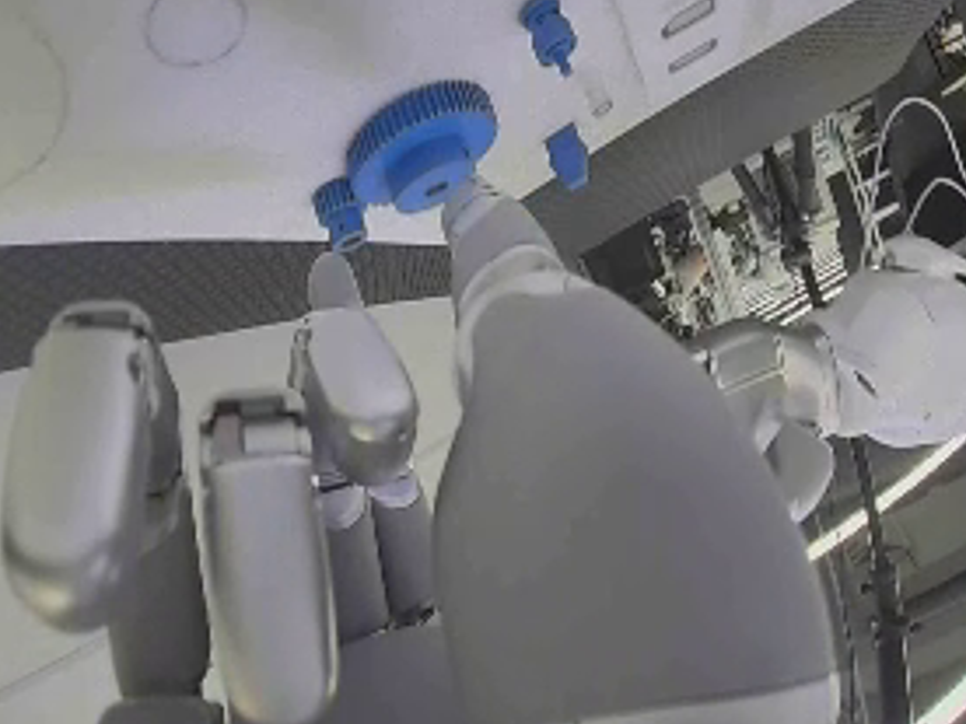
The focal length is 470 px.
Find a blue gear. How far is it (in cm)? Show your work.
Location: (414, 152)
Opposite edges: (361, 200), (484, 91)
Span in the image = sqrt((484 - 361)^2 + (200 - 91)^2) = 164 px
True span ≈ 5.9 cm
Depth = focal length * true span / span in the image = 470 * 5.9 / 164 = 16.9 cm
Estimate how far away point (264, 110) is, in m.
0.127
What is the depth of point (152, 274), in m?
0.188
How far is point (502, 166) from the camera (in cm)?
25.6
